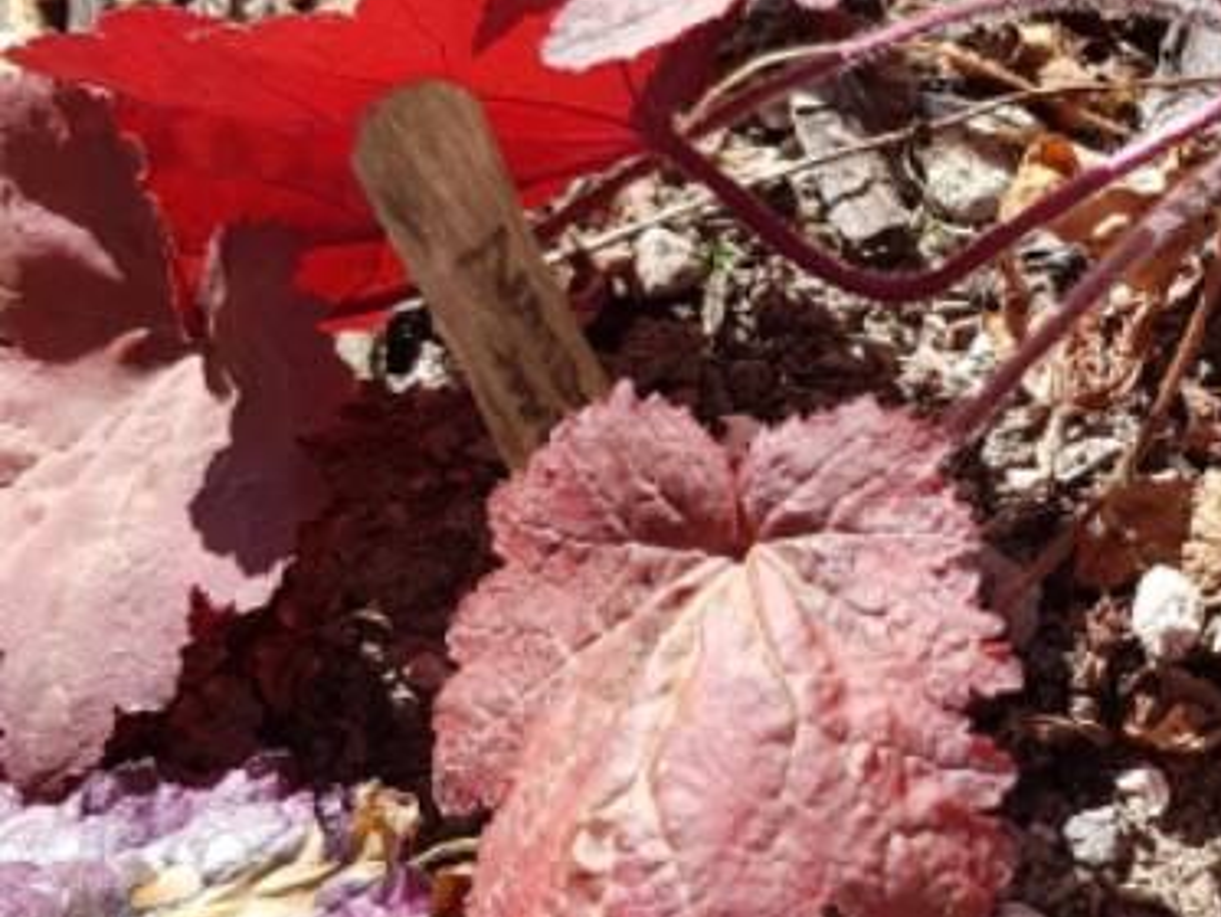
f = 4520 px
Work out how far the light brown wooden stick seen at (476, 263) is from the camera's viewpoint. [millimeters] It's about 535mm away.
